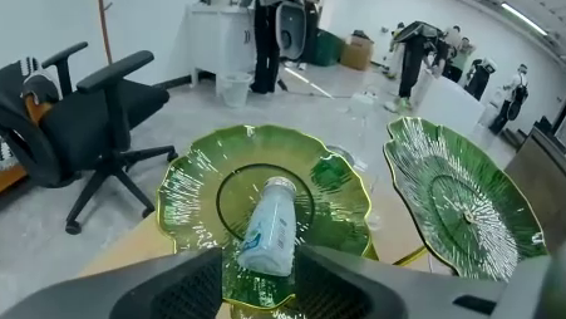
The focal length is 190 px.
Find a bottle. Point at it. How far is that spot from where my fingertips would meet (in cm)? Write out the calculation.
Where the fingertips would meet: pixel (272, 240), depth ≈ 11.0 cm
Bottle: pixel (267, 248), depth ≈ 12.1 cm
Ahead = object depth − fingertip depth = 12.1 − 11.0 = 1.1 cm
Right of the fingertips ≈ -0.2 cm
Down from the fingertips ≈ 1.1 cm
Straight-line distance = √(ahead² + right² + down²) = √(1.1² + (-0.2)² + 1.1²) = 1.6 cm
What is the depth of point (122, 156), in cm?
82.4
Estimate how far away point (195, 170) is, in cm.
19.4
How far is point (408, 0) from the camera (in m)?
3.225
